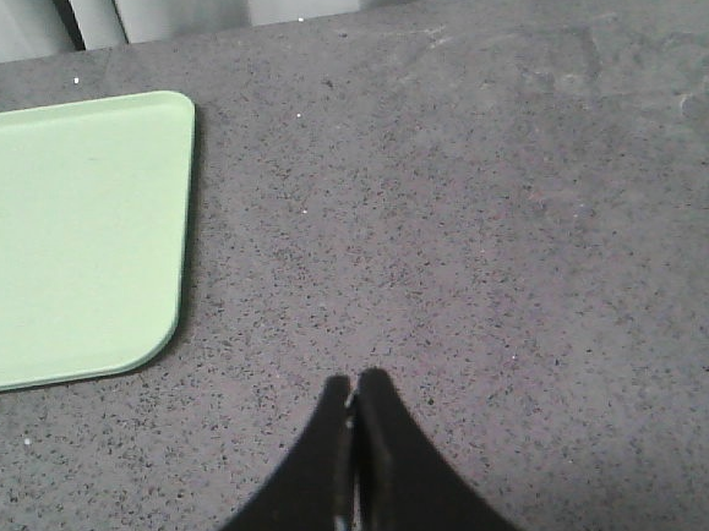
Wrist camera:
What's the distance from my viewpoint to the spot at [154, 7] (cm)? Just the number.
56.3
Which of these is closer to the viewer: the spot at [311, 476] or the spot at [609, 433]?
spot at [311, 476]
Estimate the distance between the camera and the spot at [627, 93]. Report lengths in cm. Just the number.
47.1
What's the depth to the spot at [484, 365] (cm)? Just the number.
34.0
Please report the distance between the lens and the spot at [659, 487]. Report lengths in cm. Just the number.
29.3
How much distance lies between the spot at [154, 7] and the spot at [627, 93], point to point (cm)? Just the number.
42.3
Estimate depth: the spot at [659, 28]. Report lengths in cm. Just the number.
51.9
